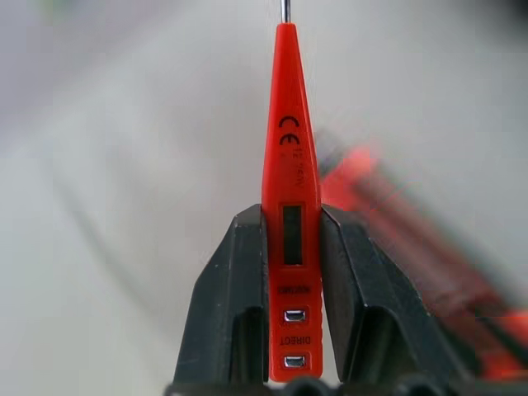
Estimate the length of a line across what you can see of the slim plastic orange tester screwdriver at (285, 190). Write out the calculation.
Physical span ≈ 1.5 cm
Edge pixels: (262, 191), (318, 190)
Apparent span = √((318 − 262)² + (191 − 190)²) = 56 px
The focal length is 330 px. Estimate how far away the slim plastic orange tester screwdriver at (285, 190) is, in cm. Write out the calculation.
Distance = focal length × physical span ÷ apparent span = 330 × 1.5 ÷ 56 = 8.8 cm
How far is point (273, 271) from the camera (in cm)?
8.8
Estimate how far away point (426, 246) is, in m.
0.14
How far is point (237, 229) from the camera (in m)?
0.08
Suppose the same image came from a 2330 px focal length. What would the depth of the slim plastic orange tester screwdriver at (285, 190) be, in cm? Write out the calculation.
Distance = focal length × physical span ÷ apparent span = 2330 × 1.5 ÷ 56 = 62.4 cm
